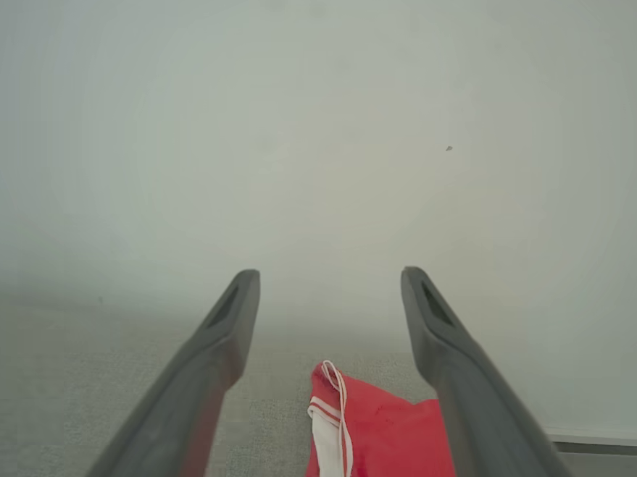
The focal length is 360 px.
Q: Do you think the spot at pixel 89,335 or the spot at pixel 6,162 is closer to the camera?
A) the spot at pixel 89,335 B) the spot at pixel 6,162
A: A)
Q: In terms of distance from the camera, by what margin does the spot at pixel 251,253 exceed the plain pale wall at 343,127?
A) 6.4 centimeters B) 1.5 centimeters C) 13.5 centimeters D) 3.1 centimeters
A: A)
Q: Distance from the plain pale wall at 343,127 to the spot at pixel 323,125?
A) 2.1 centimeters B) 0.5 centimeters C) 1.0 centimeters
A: A)
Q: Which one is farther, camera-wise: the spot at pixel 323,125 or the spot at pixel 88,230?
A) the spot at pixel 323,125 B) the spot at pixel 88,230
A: B)
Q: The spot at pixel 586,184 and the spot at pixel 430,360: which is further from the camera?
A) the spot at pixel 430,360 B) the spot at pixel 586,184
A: B)
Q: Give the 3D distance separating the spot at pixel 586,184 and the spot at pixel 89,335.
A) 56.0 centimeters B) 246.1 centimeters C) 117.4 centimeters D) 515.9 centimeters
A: A)
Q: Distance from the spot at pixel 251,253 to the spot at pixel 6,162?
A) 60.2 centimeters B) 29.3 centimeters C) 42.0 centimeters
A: B)
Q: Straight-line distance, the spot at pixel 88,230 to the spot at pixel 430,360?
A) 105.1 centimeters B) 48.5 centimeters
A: B)
